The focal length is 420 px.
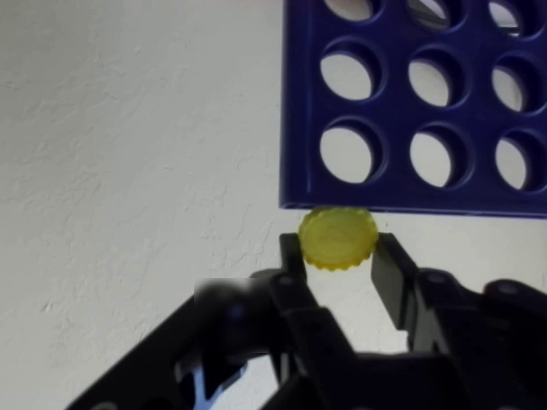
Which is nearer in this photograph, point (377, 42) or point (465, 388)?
point (465, 388)

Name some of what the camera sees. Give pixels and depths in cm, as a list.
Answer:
- yellow disc (337, 242): 16.3 cm

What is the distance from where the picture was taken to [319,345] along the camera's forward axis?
0.090m

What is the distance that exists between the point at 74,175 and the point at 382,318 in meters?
0.344

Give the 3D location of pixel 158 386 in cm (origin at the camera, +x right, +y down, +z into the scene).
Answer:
(-2.3, 3.7, 8.4)

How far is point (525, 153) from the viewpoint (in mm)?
173

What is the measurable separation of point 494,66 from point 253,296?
13.3 centimetres

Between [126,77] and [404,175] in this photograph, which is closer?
[404,175]

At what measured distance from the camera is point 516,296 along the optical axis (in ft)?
0.380

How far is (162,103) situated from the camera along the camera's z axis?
0.284 metres

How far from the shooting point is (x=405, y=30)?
16.4 cm

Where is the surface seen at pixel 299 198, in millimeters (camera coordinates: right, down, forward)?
(9, -2, 149)

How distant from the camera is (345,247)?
164 mm

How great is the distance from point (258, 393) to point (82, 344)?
148mm

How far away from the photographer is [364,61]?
0.169m

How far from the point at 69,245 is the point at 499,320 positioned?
0.214m

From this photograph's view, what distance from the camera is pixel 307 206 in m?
0.155
